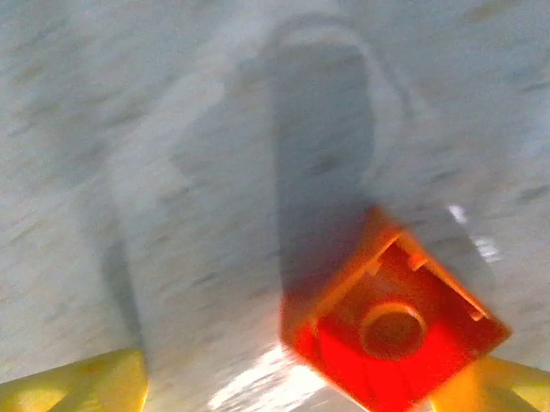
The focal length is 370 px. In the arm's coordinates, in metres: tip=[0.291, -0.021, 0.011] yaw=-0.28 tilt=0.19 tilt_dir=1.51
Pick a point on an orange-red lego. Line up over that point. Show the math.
Orange-red lego: pixel (388, 325)
Spot straight below the gripper: (286, 363)
Gap right in the image: about 0.022 m
Gap up in the image: about 0.017 m
Image right, in the arm's axes = (cos(yaw), sin(yaw)) = (cos(-0.28), sin(-0.28)) = (0.961, -0.276)
Image up, in the arm's axes = (-sin(yaw), cos(yaw)) = (0.276, 0.961)
Move = gap right * image right + gap up * image up = 0.022 * (0.961, -0.276) + 0.017 * (0.276, 0.961) = (0.026, 0.010) m
Target = tip + move = (0.291, -0.021) + (0.026, 0.010) = (0.317, -0.011) m
Length of the move = sqrt(0.026^2 + 0.010^2) = 0.028 m
Lined up to begin with (within 0.02 m)? 0.028 >= 0.02, so no
